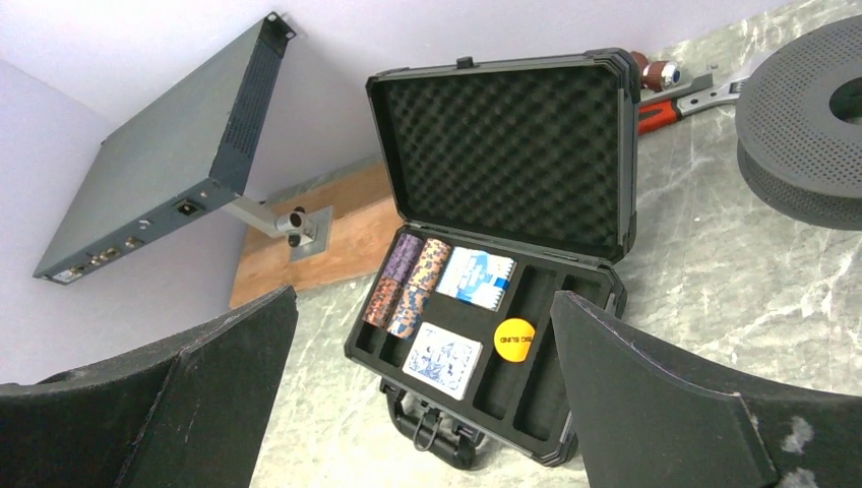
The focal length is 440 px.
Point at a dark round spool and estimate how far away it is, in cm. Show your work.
Pixel: (803, 122)
Endpoints: (798, 38), (798, 220)
Apparent size = 220 - 38 = 182 px
Real size ≈ 18.5 cm
Distance = focal length * real size / apparent size = 440 * 18.5 / 182 = 44.7 cm
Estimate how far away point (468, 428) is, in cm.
48.0
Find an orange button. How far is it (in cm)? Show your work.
Pixel: (514, 339)
Endpoints: (506, 360), (520, 318)
Apparent size = sqrt((520 - 506)^2 + (360 - 318)^2) = 44 px
Real size ≈ 4.9 cm
Distance = focal length * real size / apparent size = 440 * 4.9 / 44 = 49.0 cm
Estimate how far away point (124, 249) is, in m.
0.585
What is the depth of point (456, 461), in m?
0.502
